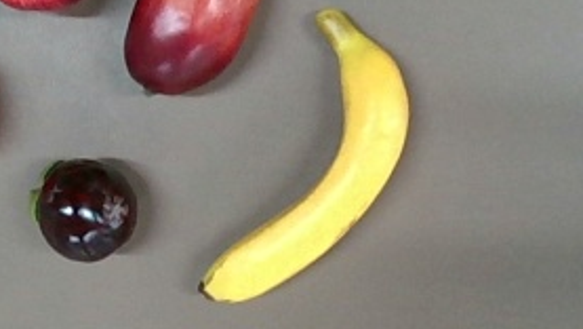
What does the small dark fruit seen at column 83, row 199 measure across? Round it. Approximately 2 inches
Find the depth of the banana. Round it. Approximately 19 inches
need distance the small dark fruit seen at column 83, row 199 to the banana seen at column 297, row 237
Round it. Approximately 5 inches
